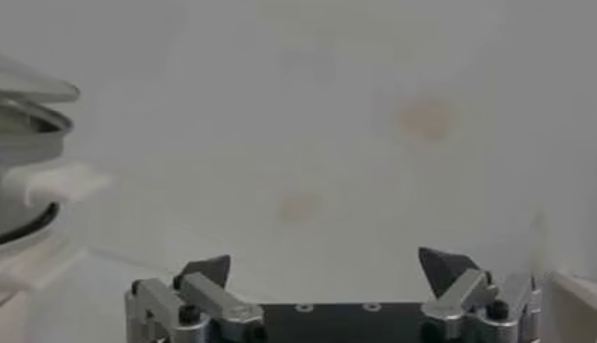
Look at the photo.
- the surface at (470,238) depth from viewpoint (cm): 67.6
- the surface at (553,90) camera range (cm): 65.0
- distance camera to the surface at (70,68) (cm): 66.0
